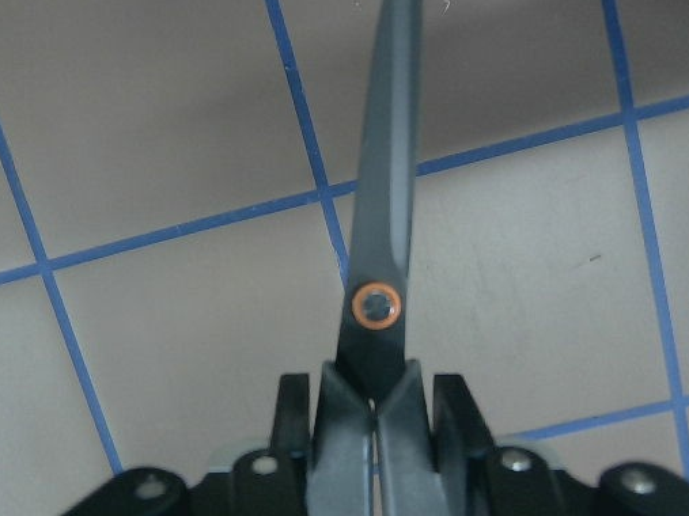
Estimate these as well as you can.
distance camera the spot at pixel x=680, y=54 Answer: Around 18.5 inches.
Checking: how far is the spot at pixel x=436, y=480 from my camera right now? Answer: Around 5.7 inches.
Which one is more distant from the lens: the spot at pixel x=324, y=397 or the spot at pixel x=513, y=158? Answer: The spot at pixel x=513, y=158.
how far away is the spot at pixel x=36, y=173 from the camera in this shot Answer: Around 19.3 inches.
